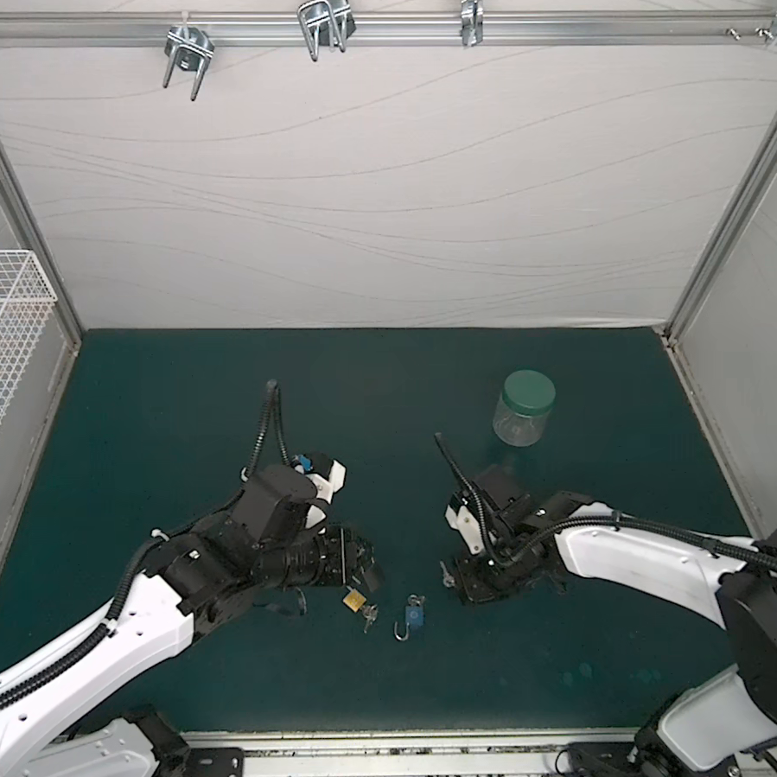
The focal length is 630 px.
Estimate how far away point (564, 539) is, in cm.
62.7
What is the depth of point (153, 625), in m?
0.506
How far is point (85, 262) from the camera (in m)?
1.136
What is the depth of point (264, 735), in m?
0.795
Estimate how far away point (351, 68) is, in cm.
88.3
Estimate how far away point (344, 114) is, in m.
0.931
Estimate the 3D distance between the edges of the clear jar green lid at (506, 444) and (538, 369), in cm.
14.7
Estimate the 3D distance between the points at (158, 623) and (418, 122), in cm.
76.4
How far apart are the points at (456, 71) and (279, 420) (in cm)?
56.5
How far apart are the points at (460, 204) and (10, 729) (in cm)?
89.3
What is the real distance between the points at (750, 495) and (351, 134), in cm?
88.9
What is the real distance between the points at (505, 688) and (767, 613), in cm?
44.7
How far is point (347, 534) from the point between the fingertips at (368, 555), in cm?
10.6
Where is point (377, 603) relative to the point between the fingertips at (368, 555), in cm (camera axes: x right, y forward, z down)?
1.5, 12.1, 10.0
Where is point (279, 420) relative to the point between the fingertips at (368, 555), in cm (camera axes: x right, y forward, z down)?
-10.0, -6.7, -16.7
